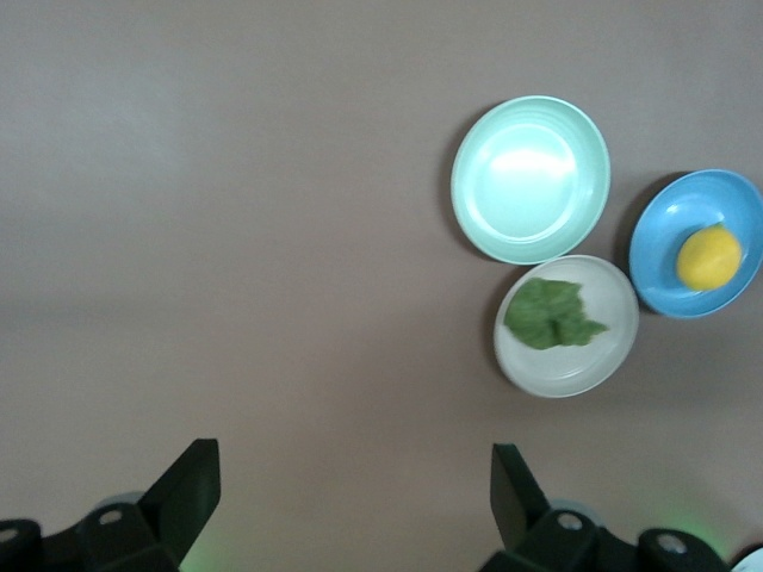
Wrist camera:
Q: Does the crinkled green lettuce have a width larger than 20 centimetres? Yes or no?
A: no
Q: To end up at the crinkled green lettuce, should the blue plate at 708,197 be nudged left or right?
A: left
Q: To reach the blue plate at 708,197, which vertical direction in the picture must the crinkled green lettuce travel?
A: up
